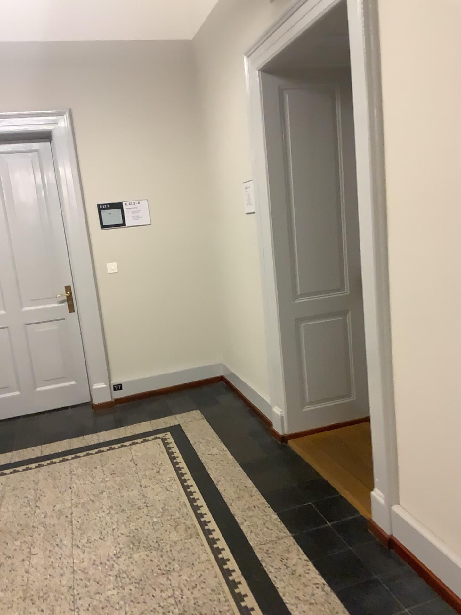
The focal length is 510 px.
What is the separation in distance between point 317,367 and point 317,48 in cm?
191

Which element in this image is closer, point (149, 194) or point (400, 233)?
point (400, 233)

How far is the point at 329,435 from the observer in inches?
132

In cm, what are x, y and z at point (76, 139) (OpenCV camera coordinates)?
(-124, -131, 416)

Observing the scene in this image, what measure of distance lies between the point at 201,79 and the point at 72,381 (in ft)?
9.33

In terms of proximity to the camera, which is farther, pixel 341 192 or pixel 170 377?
pixel 170 377

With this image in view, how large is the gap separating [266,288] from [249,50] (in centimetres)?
144

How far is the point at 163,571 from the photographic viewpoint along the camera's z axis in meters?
2.25

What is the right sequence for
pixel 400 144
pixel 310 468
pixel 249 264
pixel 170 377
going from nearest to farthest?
pixel 400 144
pixel 310 468
pixel 249 264
pixel 170 377

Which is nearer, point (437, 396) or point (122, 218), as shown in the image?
point (437, 396)

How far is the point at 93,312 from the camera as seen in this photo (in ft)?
14.3

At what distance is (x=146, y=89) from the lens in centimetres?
428

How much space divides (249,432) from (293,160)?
1.87 meters

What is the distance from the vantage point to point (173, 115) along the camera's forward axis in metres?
4.38

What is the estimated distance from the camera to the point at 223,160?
12.9 feet

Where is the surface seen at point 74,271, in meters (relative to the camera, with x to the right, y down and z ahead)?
(-1.34, -0.25, 4.40)

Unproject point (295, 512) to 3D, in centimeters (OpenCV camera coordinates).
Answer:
(33, 107, 259)

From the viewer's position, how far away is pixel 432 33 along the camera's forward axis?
1656 millimetres

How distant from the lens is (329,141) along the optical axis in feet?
10.6

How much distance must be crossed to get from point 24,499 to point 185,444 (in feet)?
3.45

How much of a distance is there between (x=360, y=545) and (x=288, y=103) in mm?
2444

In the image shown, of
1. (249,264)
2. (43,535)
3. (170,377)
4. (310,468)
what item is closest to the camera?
(43,535)

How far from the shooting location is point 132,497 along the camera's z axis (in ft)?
9.47
